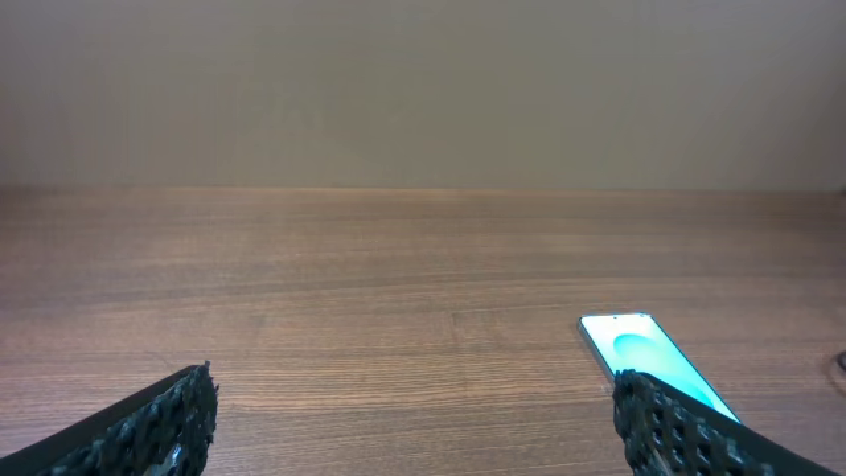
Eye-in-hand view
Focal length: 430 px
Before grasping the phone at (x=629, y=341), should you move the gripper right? Yes.
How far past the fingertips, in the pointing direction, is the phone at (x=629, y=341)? ~8.4 in.
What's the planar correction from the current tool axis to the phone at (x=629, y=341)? Right by 6.8 in, then down by 6.4 in.
